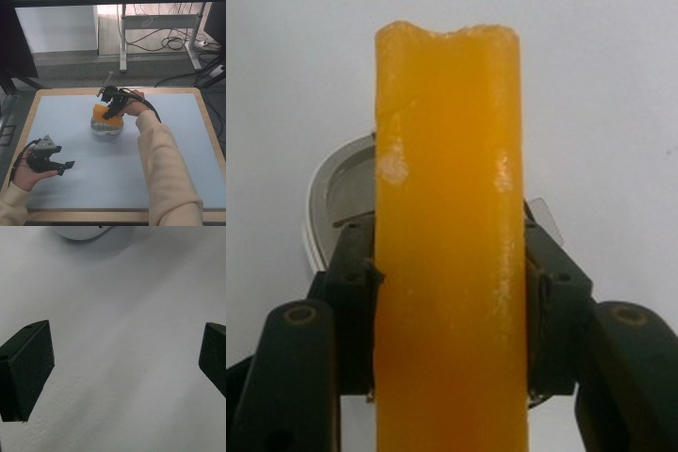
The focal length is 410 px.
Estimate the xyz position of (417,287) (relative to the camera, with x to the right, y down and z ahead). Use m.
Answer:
(-0.007, 0.012, 0.082)

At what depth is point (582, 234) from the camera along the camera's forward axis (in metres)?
0.226

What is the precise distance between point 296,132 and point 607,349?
0.639ft

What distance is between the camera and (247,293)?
196mm

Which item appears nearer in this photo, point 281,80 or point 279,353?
point 279,353

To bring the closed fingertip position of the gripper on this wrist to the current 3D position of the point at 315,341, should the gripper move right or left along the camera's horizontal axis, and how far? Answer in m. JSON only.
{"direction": "left", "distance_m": 0.017}

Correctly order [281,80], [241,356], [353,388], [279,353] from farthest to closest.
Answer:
[281,80]
[241,356]
[353,388]
[279,353]

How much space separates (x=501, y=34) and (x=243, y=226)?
0.552 feet

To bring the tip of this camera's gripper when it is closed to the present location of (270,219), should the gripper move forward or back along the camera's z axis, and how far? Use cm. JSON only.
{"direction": "forward", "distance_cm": 9.1}

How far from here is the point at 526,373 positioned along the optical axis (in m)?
0.085

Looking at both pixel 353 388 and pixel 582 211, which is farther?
pixel 582 211

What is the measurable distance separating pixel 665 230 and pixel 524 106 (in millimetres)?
101

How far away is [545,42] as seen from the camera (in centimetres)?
24.3

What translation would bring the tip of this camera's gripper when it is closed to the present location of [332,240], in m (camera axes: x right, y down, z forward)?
(-0.040, -0.001, 0.037)

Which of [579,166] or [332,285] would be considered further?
[579,166]

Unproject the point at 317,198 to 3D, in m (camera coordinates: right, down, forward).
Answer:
(-0.052, -0.010, 0.152)

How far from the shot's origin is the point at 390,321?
82 mm

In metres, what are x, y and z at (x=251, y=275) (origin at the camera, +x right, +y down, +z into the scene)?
(-0.102, 0.025, 0.198)

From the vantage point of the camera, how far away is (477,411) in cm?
8.1

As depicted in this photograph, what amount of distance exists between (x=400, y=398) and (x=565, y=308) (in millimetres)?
37

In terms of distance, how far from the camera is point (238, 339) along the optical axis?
0.629 ft

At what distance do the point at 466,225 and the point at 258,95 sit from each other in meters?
0.184

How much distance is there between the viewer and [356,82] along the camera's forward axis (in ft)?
0.731

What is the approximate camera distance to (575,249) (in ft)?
0.735

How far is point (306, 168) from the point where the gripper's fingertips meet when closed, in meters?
0.128

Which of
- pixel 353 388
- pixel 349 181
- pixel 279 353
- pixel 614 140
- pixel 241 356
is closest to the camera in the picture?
pixel 279 353

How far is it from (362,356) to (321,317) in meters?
0.015
